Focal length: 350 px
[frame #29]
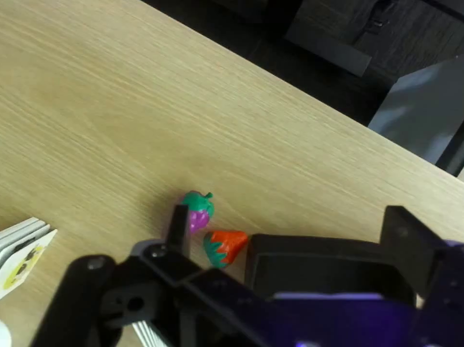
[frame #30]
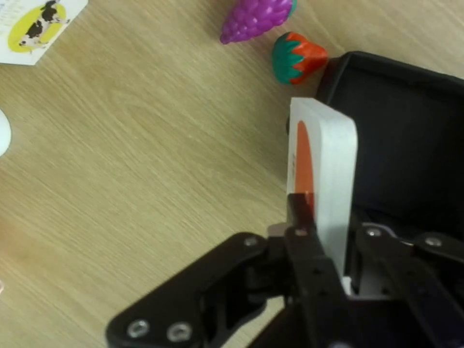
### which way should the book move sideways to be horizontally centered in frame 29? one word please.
right

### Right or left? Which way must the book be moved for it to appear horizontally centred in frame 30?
right

